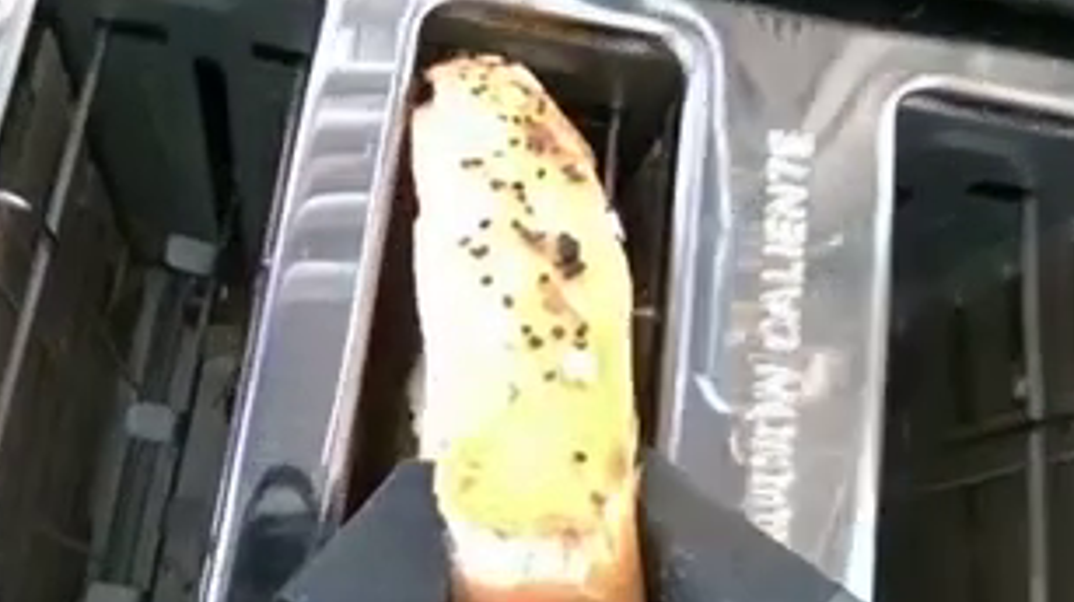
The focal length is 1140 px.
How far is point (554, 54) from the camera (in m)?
0.13
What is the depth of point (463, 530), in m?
0.09
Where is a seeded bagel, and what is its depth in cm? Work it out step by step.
Position in the image: (523, 348)
Edges: (438, 502), (641, 491)
Size in the image = sqrt((641 - 438)^2 + (502 - 491)^2) = 203 px
True size: about 1.7 cm
Distance = focal length * true size / size in the image = 1140 * 1.7 / 203 = 9.5 cm
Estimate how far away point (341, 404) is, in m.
0.12
